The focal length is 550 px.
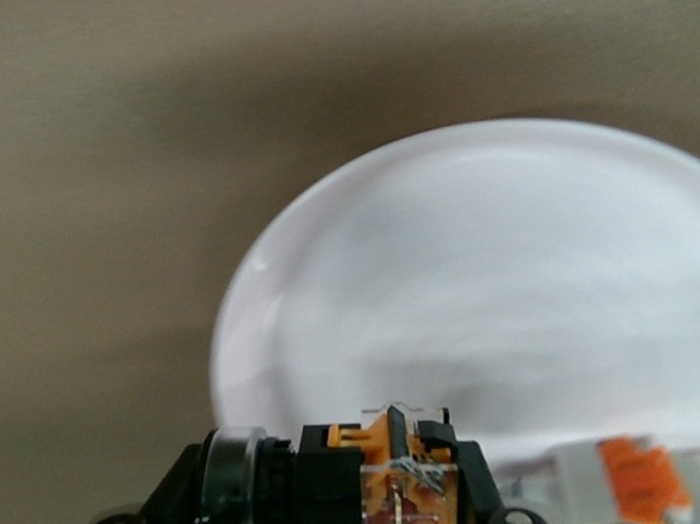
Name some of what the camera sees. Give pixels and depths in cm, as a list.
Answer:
- pink plate [506,276]: 16.7 cm
- orange switch [365,496]: 13.0 cm

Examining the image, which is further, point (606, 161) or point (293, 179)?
point (293, 179)

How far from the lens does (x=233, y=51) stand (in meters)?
0.16

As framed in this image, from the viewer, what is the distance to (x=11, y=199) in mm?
191

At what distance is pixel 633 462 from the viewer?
170 mm

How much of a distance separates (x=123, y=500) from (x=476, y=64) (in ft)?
0.75

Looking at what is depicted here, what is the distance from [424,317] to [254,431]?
2.56 inches

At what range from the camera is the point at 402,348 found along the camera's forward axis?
0.18 metres

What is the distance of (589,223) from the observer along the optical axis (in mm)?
155

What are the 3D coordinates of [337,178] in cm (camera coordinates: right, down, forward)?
(-0.3, -2.4, 15.6)

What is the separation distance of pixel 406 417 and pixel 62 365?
0.478 ft

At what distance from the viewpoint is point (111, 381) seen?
0.707 ft

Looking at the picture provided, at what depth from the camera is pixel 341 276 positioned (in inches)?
6.90

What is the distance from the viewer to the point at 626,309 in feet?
0.54

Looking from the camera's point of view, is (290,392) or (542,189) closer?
(542,189)

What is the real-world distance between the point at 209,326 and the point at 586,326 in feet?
0.42

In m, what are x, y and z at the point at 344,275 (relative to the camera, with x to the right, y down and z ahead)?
(-0.002, 0.004, 0.175)

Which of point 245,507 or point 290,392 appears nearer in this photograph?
point 245,507
